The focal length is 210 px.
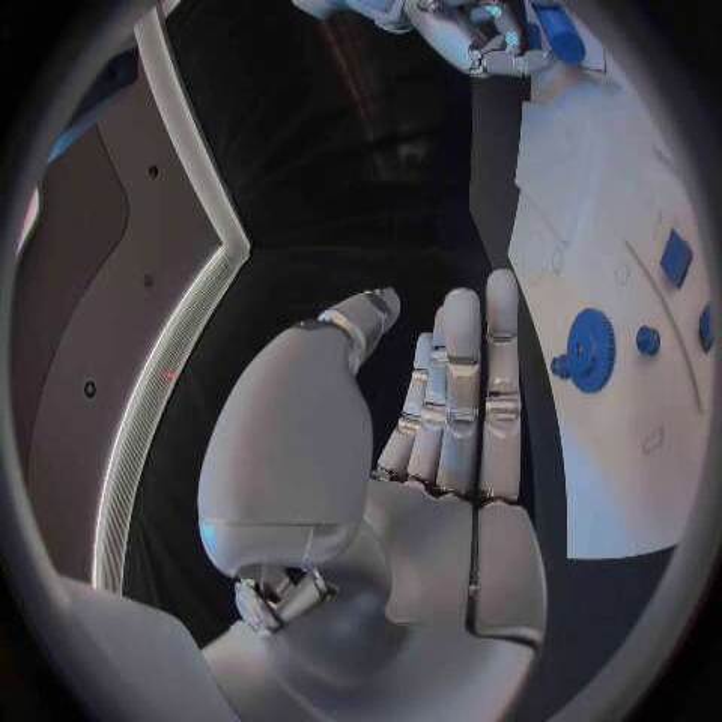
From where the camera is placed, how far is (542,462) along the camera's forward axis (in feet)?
0.67

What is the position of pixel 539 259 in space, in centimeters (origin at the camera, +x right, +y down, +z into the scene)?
(24.1, -11.4, 20.9)

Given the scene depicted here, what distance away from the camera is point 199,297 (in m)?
0.94

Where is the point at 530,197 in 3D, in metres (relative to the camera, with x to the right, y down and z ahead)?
(0.241, -0.191, 0.203)

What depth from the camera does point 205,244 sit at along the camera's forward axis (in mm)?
993

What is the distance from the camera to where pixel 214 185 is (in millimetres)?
928

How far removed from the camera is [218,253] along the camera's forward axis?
107.3 centimetres

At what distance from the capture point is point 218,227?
1.04m

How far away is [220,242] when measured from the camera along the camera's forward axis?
1.08 metres

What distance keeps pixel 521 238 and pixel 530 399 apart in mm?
211

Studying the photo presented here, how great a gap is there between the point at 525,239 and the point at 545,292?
0.09 metres

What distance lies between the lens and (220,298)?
1.06m

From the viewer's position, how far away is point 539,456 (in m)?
0.21

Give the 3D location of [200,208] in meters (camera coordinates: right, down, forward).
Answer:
(-1.035, -0.783, 0.919)
